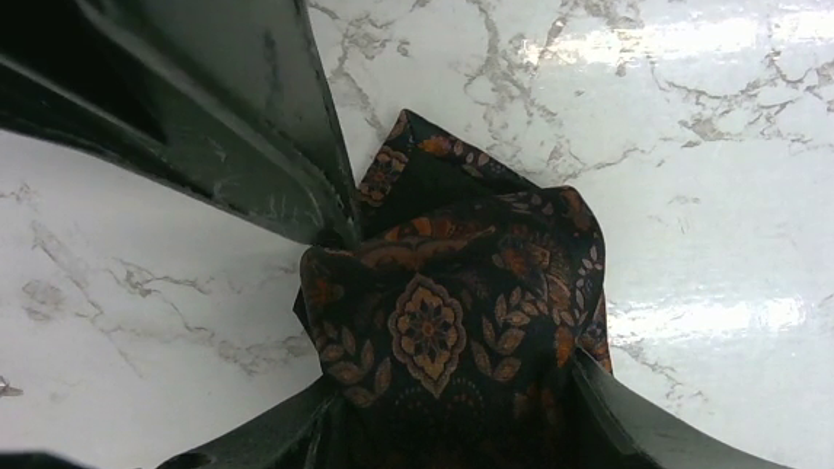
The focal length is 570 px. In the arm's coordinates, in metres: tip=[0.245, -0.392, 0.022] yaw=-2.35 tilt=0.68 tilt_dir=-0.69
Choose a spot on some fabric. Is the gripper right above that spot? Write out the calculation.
Fabric: pixel (447, 326)
Where the gripper would land: (467, 353)
Gap right in the picture ≈ -0.001 m
Gap up in the picture ≈ 0.018 m
Picture right, in the arm's axes = (cos(yaw), sin(yaw)) = (cos(-2.35), sin(-2.35)) = (-0.703, -0.711)
Picture up, in the arm's axes = (-sin(yaw), cos(yaw)) = (0.711, -0.703)
Move = gap right × picture right + gap up × picture up = -0.001 × (-0.703, -0.711) + 0.018 × (0.711, -0.703) = (0.014, -0.012) m
Goal = tip + move = (0.245, -0.392) + (0.014, -0.012) = (0.259, -0.404) m
Length of the move = √(0.014² + (-0.012)²) = 0.018 m
Lined up (within 0.02 m)? 0.018 < 0.02, so yes
